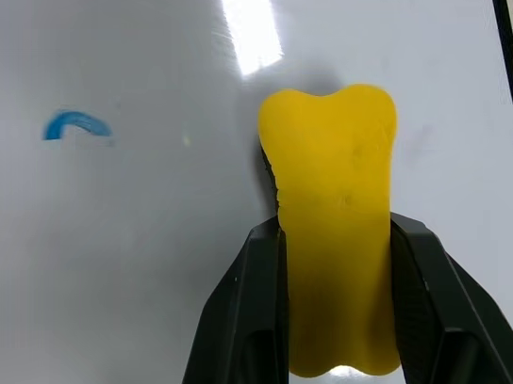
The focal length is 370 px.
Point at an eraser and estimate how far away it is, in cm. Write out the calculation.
Pixel: (330, 223)
Opposite edges: (326, 95), (334, 367)
Apparent span = sqrt((334 - 326)^2 + (367 - 95)^2) = 272 px
Actual span ≈ 6.4 cm
Depth = focal length * actual span / apparent span = 370 * 6.4 / 272 = 8.7 cm
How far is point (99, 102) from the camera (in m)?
0.094
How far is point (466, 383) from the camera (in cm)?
6.3
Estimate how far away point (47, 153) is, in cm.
9.3
